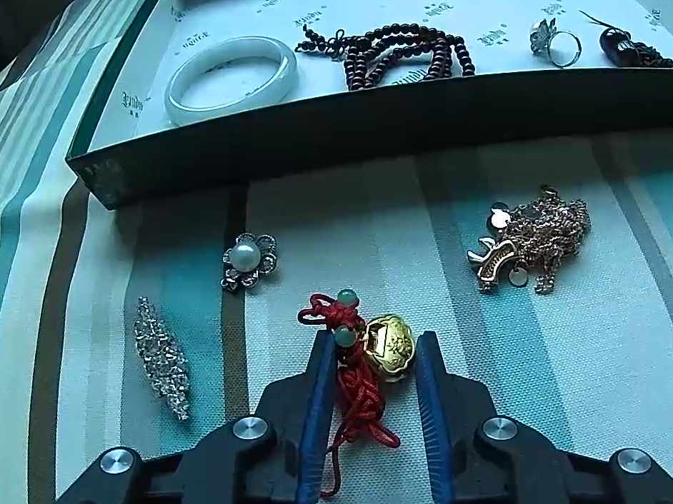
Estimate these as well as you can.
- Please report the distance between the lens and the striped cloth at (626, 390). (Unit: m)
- 0.114 m
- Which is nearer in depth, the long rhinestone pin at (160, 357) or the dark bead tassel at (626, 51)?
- the long rhinestone pin
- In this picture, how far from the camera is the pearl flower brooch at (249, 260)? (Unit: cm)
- 14.3 cm
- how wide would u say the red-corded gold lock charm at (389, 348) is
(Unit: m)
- 0.014 m
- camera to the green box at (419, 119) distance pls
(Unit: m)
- 0.153 m
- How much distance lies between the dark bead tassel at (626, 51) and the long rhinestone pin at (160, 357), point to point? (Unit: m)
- 0.244 m
